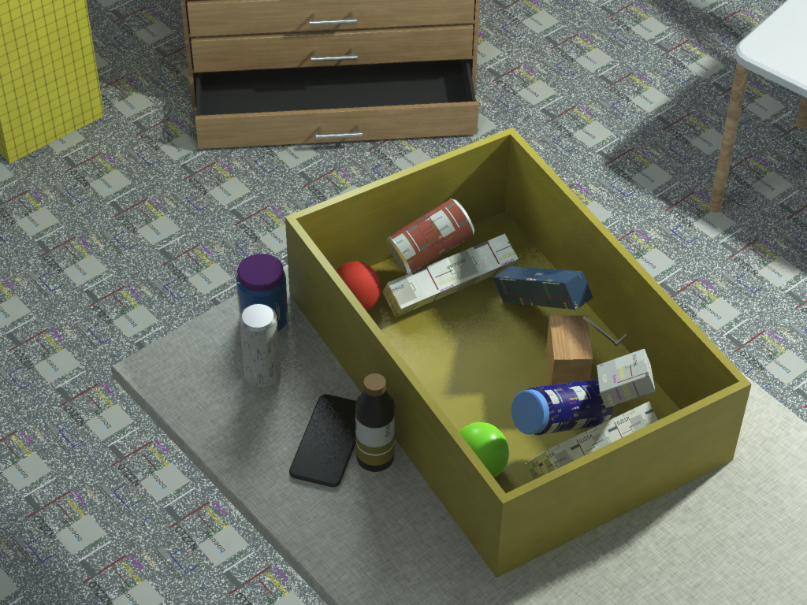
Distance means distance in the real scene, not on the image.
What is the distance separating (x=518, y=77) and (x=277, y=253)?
32.75 inches

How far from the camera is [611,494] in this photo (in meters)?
2.342

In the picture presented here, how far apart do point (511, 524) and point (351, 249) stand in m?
0.598

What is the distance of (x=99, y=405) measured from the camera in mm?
3543

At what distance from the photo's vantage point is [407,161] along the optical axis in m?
4.047

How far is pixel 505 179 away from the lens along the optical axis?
2747mm

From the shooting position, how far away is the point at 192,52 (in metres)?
4.032

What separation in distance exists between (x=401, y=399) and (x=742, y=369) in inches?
55.91

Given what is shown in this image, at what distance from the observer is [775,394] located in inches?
140.90

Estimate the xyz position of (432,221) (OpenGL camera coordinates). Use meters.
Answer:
(0.043, 0.122, -2.608)

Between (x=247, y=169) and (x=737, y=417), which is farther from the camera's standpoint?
(x=247, y=169)

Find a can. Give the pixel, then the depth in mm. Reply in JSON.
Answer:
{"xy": [260, 346], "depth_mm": 2474}

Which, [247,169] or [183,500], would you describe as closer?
[183,500]

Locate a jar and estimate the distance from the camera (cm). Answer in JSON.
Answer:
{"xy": [559, 408], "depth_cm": 232.3}

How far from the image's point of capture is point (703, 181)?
4.011 metres

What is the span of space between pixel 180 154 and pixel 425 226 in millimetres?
1575

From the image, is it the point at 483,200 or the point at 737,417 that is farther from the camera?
the point at 483,200

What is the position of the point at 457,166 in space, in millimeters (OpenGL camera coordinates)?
(83, 210, -2663)

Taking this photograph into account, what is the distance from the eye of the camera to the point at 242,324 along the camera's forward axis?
8.066 ft
